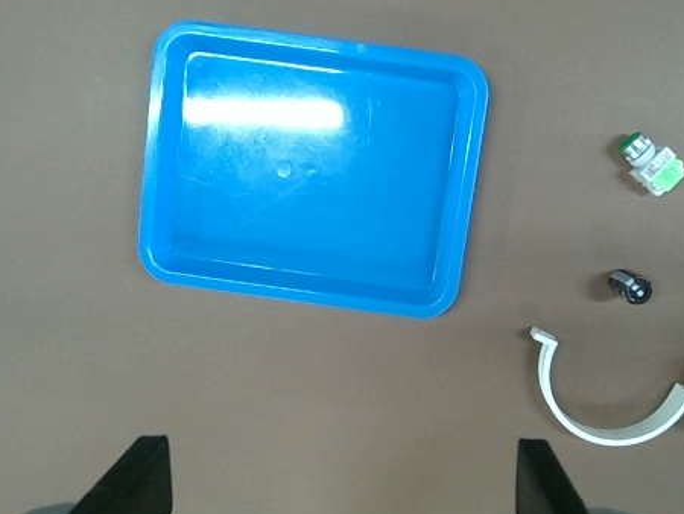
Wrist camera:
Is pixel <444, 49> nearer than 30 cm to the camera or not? no
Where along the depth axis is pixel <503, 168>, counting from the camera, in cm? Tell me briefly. Roughly 60.1 cm.
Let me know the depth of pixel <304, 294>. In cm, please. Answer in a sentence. The camera is 61.8 cm from pixel <304, 294>.
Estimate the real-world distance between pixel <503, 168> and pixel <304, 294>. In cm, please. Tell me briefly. Straight line: 24.5 cm.
